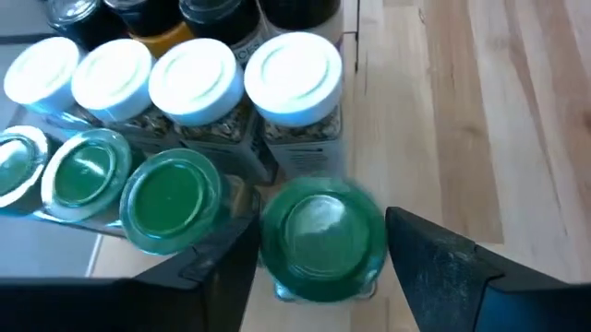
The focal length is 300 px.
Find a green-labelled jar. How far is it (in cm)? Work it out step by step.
Position in the image: (95, 160)
Endpoints: (69, 222), (110, 130)
Span in the image = √((110 − 69)² + (222 − 130)²) = 101 px
Physical span ≈ 4.3 cm
Distance from the camera = focal length × physical span ÷ span in the image = 300 × 4.3 ÷ 101 = 12.8 cm
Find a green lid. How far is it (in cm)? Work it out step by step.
Position in the image: (175, 192)
Endpoints: (126, 231), (216, 170)
Span in the image = √((216 − 126)² + (231 − 170)²) = 109 px
Physical span ≈ 4.3 cm
Distance from the camera = focal length × physical span ÷ span in the image = 300 × 4.3 ÷ 109 = 11.8 cm
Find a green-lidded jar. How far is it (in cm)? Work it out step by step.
Position in the image: (323, 231)
Endpoints: (324, 178), (324, 302)
Span in the image = 302 − 178 = 124 px
Physical span ≈ 4.1 cm
Distance from the camera = focal length × physical span ÷ span in the image = 300 × 4.1 ÷ 124 = 9.9 cm
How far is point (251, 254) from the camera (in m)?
0.081
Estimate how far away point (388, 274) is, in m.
0.236
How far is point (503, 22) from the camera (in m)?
0.304
